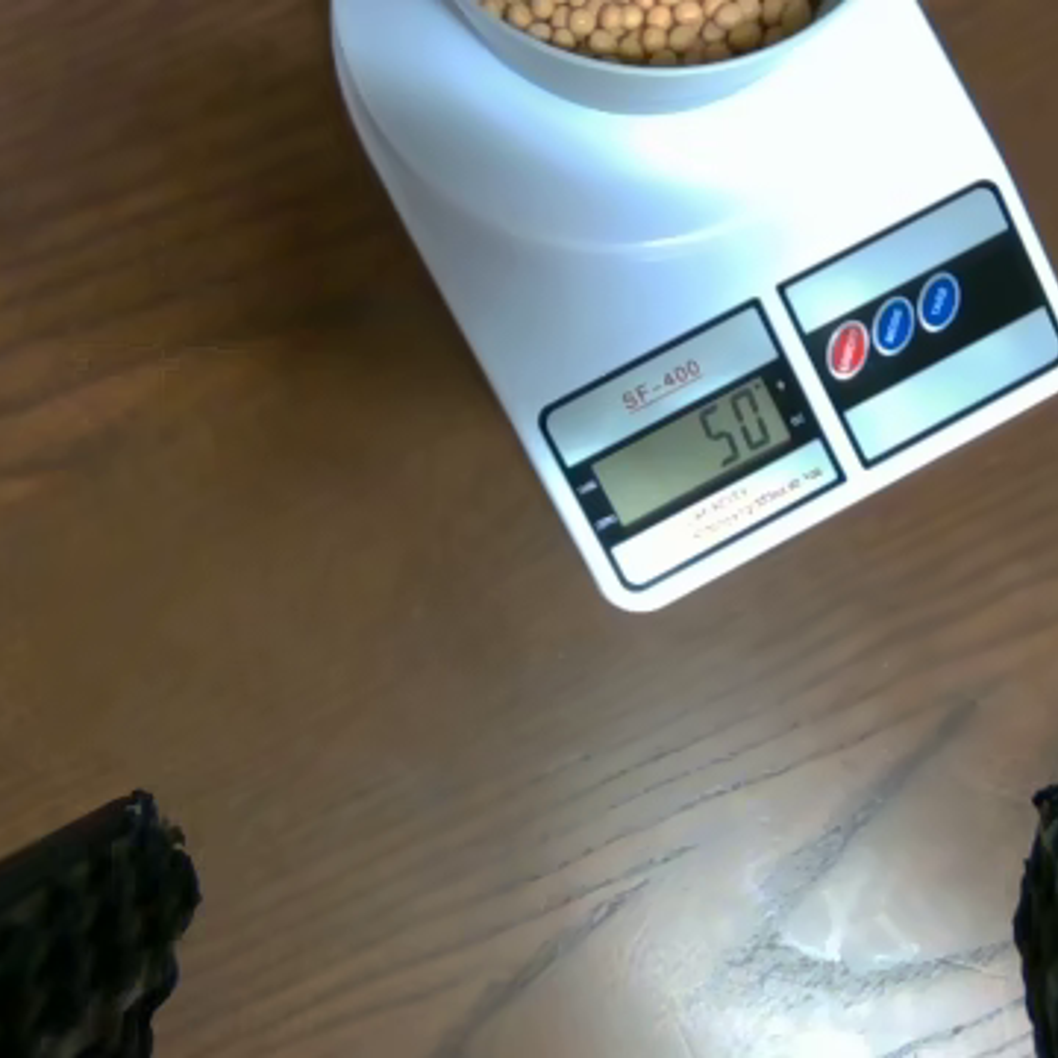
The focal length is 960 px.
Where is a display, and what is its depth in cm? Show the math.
Location: (727, 430)
Edge pixels: (605, 495), (775, 408)
Apparent size = sqrt((775 - 605)^2 + (495 - 408)^2) = 191 px
Real size ≈ 5.2 cm
Depth = focal length * real size / apparent size = 960 * 5.2 / 191 = 26.1 cm
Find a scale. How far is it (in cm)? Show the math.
Location: (745, 277)
Edge pixels: (458, 325), (949, 65)
Apparent size = sqrt((949 - 458)^2 + (325 - 65)^2) = 556 px
Real size ≈ 15.1 cm
Depth = focal length * real size / apparent size = 960 * 15.1 / 556 = 26.1 cm
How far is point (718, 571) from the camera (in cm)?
25.9
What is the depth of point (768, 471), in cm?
25.9
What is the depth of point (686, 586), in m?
0.258
